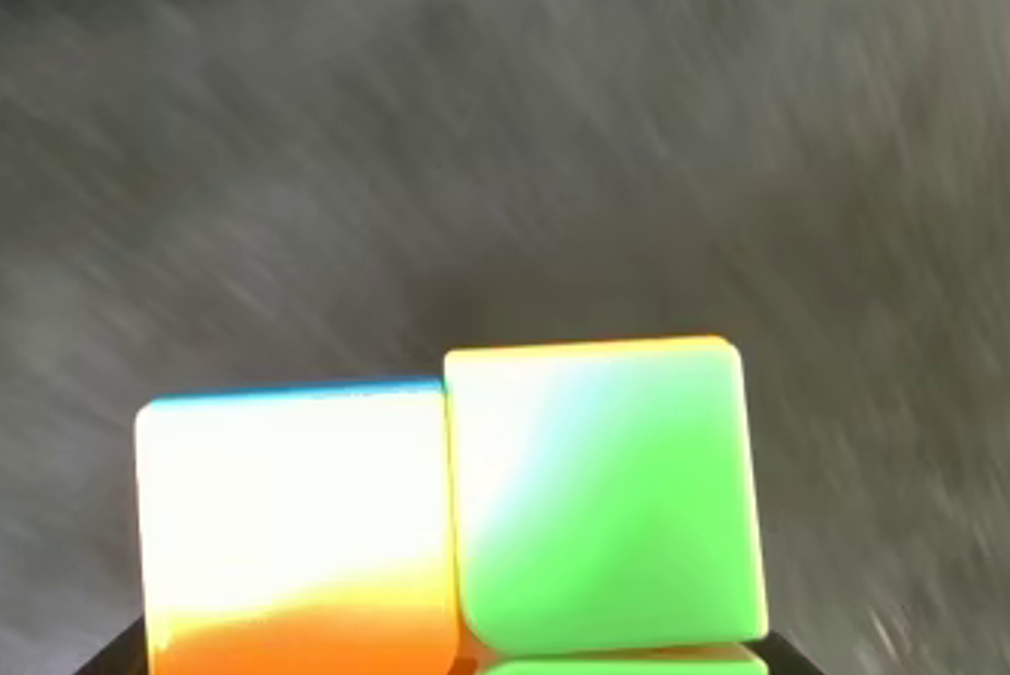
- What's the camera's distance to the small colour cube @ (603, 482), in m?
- roughly 0.091 m
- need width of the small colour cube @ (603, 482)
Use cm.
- roughly 2.7 cm
